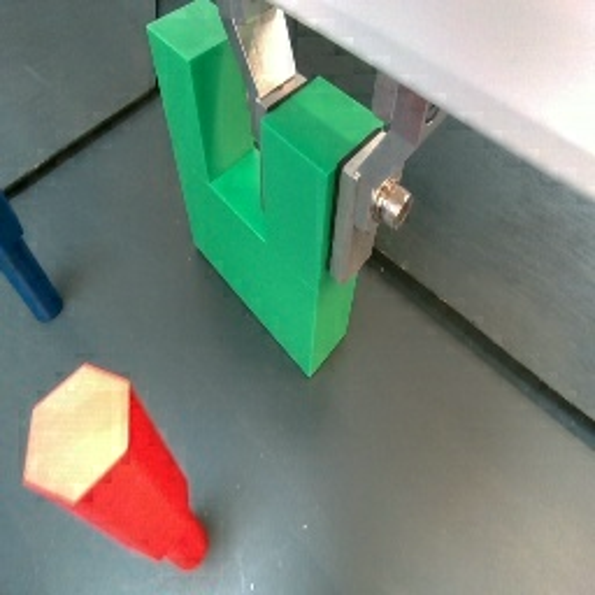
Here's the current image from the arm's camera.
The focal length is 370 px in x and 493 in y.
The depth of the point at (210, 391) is 18.9 cm.
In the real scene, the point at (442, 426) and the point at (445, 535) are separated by 3.8 cm, point to point.
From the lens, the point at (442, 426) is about 17.9 cm away.
